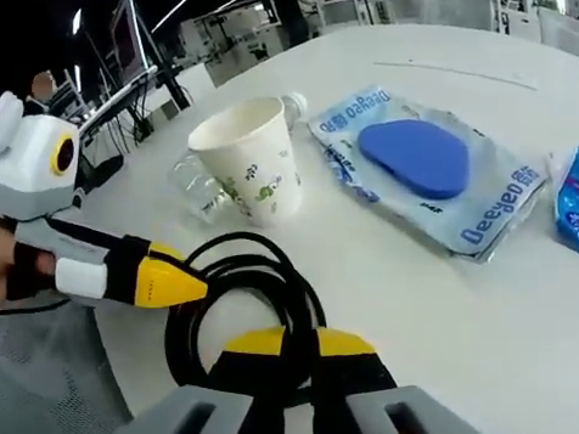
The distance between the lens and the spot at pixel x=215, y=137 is nineteen centimetres.
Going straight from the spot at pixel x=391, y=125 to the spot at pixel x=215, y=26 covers five hundred thirty-four centimetres.
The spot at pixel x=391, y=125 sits twenty-two centimetres from the camera.
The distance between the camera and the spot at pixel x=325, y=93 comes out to thirty-five centimetres.
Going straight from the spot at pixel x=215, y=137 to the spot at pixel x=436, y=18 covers one hundred fifty-two centimetres.
